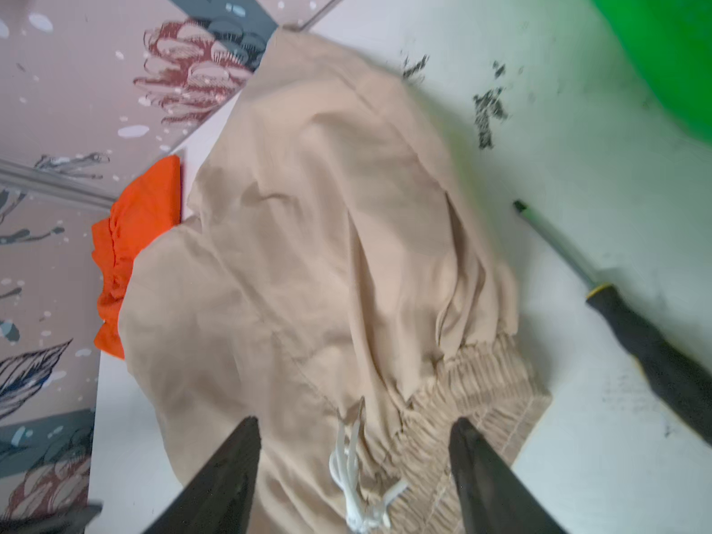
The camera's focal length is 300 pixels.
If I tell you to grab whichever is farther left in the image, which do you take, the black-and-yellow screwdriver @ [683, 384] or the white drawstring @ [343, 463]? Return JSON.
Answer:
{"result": "the white drawstring"}
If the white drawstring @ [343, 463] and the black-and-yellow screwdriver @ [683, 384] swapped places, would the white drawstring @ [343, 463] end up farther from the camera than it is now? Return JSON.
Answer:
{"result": "no"}
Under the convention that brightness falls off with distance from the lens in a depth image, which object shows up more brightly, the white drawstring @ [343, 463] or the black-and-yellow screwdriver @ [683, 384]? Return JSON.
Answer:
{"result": "the black-and-yellow screwdriver"}
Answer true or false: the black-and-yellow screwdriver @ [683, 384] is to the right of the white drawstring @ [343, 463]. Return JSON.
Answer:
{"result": "true"}
